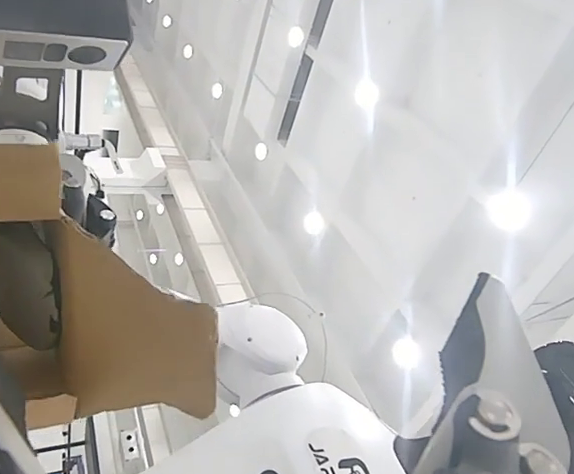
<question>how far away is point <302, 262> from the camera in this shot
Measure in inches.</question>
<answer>242.3 inches</answer>
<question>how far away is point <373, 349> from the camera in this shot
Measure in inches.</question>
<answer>211.3 inches</answer>
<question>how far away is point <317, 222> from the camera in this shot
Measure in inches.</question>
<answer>236.2 inches</answer>
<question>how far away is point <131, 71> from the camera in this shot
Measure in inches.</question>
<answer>335.4 inches</answer>
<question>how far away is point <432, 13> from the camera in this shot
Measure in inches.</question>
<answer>188.8 inches</answer>
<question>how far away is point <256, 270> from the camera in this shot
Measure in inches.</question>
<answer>257.4 inches</answer>
